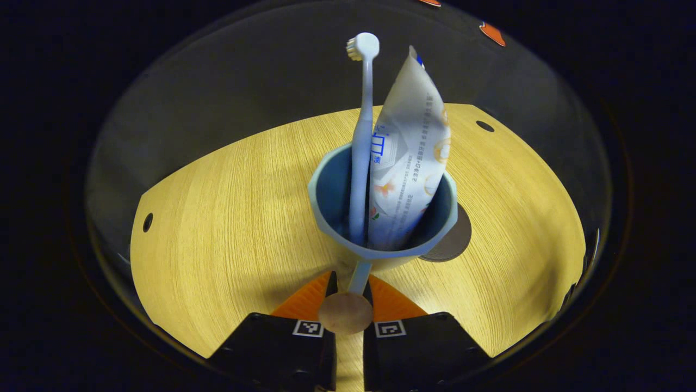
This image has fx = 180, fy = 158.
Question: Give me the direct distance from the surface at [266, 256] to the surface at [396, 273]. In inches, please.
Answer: Roughly 7.1in.

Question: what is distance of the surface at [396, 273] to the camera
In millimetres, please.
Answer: Roughly 192mm.

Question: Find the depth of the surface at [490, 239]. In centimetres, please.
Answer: Roughly 20.3cm.

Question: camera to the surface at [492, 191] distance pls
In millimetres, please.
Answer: Roughly 251mm.

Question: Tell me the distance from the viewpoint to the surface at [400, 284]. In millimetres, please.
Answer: Roughly 185mm.

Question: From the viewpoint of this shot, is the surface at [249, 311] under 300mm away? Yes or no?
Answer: Yes.

